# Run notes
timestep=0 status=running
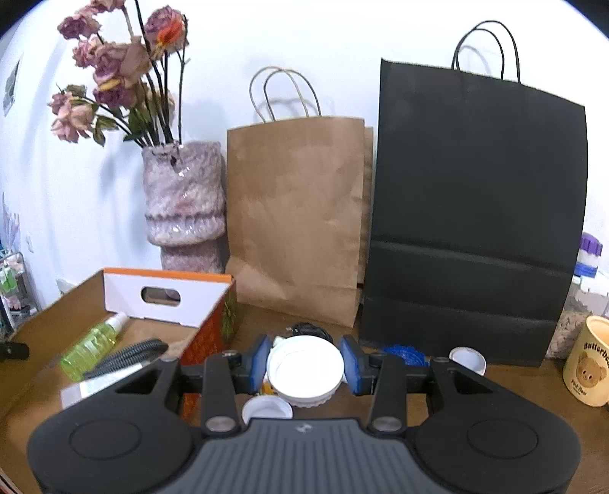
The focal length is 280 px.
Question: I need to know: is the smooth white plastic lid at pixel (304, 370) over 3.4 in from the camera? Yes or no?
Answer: Yes

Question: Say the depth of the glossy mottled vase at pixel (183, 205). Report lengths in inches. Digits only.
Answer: 13.9

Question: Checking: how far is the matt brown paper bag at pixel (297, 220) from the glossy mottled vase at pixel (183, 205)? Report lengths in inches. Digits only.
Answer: 6.3

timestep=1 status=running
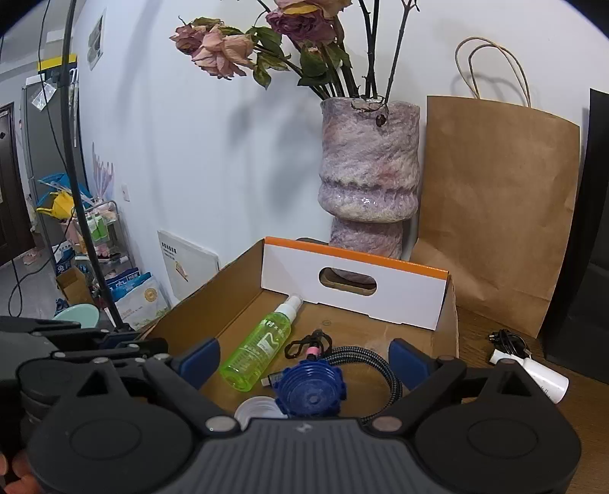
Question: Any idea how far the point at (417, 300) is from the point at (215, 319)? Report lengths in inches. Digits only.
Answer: 8.5

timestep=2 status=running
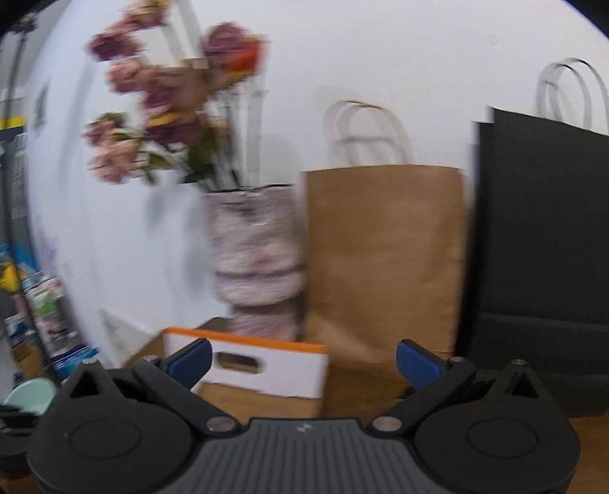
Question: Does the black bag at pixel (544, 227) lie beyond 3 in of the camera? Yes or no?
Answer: Yes

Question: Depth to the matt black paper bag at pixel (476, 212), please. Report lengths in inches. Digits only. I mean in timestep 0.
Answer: 9.7

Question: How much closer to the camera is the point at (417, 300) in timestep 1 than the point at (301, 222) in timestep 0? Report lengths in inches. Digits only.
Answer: 2.5

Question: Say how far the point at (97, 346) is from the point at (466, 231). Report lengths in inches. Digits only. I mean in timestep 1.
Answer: 15.4

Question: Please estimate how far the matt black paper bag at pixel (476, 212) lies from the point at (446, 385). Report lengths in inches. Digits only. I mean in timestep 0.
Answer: 9.4

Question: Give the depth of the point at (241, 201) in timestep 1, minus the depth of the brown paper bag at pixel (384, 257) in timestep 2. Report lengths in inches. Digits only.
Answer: 12.8

